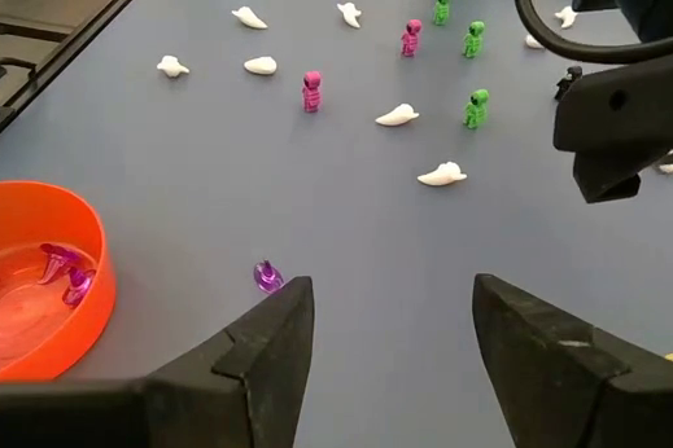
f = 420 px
> Which side should the gripper move toward to increase its distance from the purple cone seen at <267, 273>? Return JSON.
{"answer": "right"}
> Centring the orange bowl seen at <17, 279> horizontally in the frame: does it need to travel right or left? Return JSON.
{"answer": "right"}
